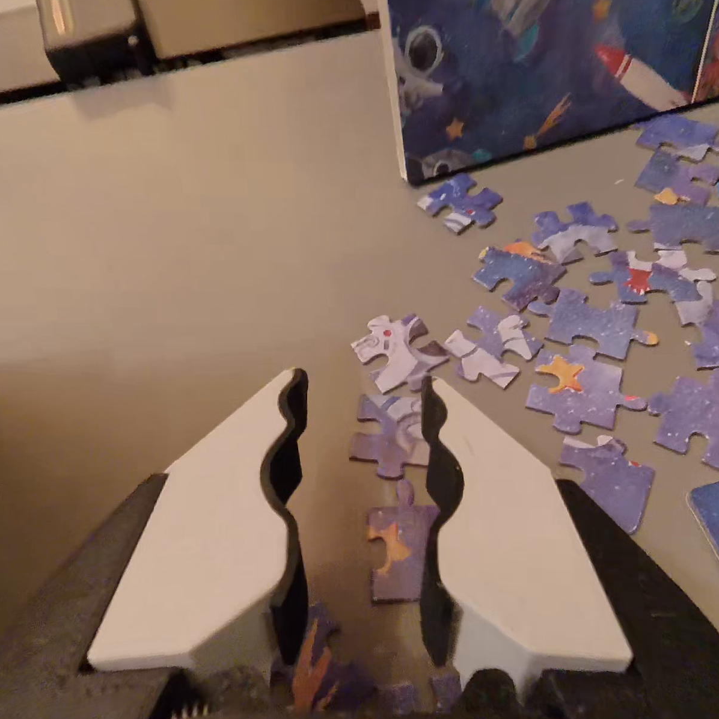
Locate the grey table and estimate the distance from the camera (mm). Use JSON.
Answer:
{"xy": [109, 252], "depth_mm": 247}

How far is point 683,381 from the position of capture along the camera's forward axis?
17.8cm

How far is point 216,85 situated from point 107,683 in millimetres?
331

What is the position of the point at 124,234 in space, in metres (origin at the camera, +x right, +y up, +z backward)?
(-0.115, 0.059, -0.253)

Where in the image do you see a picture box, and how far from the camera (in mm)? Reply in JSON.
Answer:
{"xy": [577, 3], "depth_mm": 223}

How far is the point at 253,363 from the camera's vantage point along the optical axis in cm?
20.4

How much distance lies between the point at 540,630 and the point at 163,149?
30.0 centimetres

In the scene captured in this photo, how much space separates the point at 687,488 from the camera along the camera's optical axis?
0.157 m

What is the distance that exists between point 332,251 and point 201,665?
0.196m

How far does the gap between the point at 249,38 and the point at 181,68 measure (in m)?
0.048

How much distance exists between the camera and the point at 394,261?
0.743 feet

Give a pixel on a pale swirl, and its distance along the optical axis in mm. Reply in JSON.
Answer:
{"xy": [389, 440], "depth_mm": 178}

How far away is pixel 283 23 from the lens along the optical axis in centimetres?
34.7

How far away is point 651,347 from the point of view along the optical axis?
0.623 ft

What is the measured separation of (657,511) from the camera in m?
0.154

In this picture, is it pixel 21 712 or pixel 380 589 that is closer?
pixel 21 712

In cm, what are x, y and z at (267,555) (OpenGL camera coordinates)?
(-1.5, -3.2, -7.4)

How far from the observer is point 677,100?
25.7 centimetres
